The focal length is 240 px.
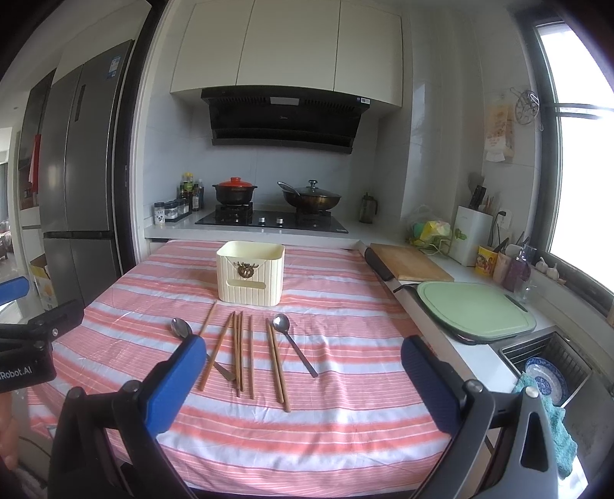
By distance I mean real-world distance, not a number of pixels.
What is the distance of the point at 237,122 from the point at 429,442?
1.522 metres

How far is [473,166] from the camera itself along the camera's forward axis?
0.869 m

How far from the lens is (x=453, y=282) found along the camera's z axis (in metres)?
0.633

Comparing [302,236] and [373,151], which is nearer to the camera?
[302,236]

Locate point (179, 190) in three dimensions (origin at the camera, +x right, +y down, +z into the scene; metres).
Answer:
(-0.778, -0.373, 1.274)

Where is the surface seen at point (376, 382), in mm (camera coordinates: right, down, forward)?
(123, 229, 351)

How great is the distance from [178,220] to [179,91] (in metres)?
0.719

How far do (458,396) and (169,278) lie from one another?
733mm

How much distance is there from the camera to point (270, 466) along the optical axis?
193mm

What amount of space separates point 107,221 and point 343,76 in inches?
53.91

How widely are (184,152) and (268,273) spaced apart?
48.36 inches

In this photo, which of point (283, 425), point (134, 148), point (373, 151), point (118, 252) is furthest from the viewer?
point (373, 151)

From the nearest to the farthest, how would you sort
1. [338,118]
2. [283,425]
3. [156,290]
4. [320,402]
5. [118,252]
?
1. [283,425]
2. [320,402]
3. [156,290]
4. [118,252]
5. [338,118]

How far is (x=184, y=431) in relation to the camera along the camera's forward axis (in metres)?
0.213

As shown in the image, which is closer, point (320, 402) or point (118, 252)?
point (320, 402)

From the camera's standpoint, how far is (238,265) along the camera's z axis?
1.717 ft

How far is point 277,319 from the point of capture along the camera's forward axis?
0.481 meters

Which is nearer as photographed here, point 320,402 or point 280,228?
point 320,402

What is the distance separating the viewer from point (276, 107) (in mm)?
1149

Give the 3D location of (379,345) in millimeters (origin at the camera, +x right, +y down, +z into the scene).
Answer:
(153, 198, 451)

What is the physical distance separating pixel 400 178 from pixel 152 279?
3.803 ft

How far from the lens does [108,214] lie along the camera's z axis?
827 mm

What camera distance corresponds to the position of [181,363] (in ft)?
0.264
